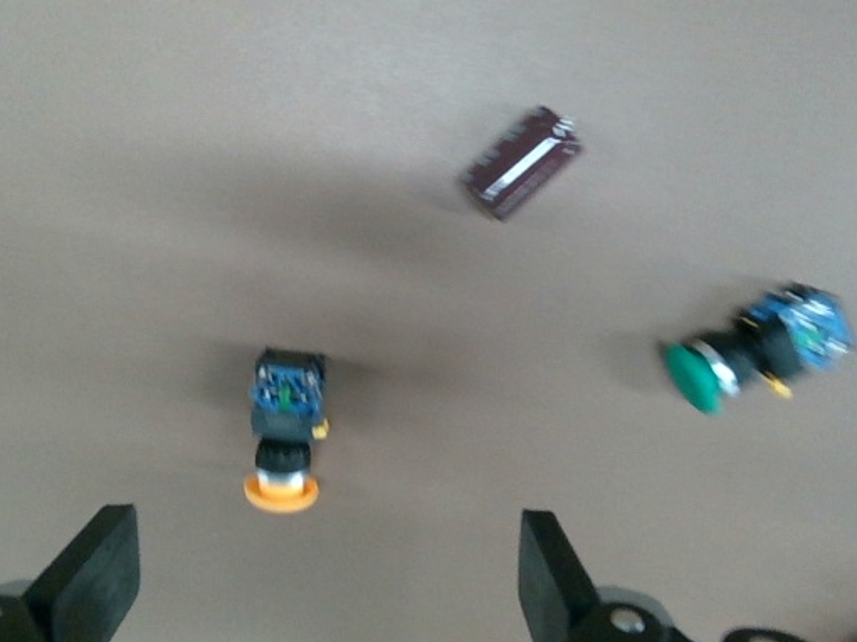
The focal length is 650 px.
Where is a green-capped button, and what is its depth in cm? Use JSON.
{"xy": [751, 347], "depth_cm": 31.8}
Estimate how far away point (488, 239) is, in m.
0.332
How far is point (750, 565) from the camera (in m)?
0.372
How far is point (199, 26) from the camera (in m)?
0.313
